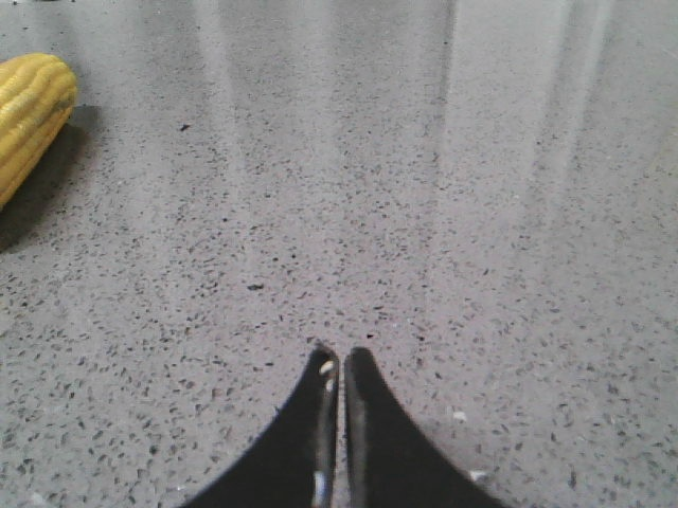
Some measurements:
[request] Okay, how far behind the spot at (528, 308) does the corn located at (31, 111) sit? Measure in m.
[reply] 0.067 m
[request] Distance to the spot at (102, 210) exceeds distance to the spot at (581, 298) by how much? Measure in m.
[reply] 0.050 m
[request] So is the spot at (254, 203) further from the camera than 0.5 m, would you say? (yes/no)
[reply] no
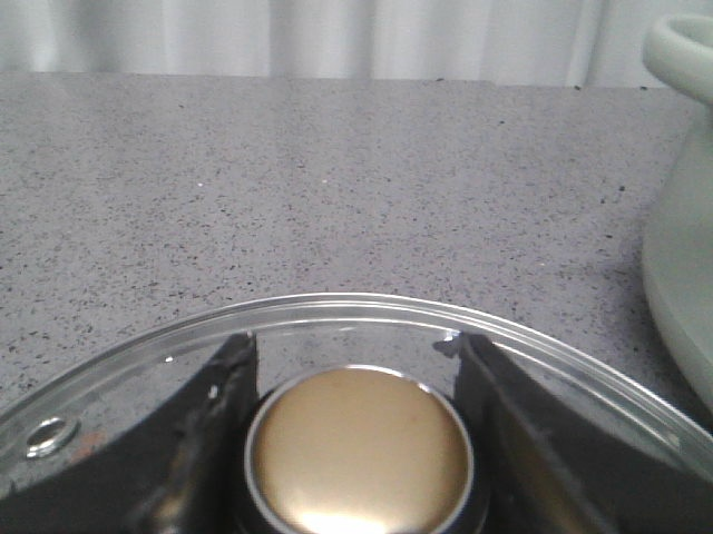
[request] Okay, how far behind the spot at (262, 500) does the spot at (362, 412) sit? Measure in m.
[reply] 0.024 m
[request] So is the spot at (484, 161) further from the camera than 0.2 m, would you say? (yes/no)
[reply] yes
